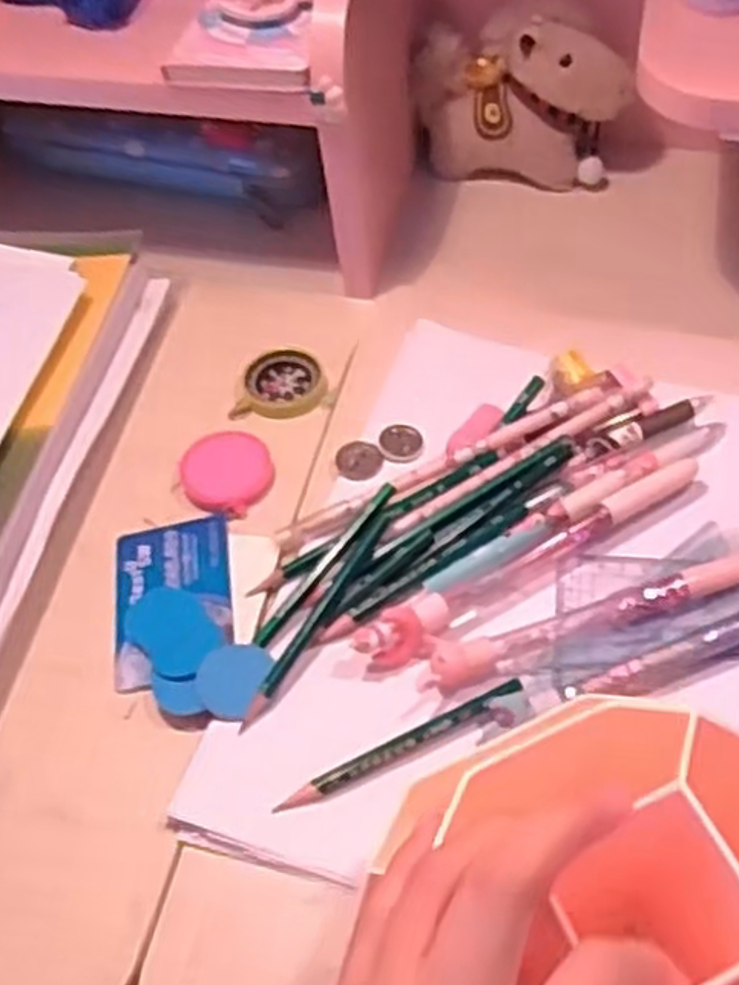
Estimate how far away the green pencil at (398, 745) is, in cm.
42.0
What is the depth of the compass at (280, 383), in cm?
55.4
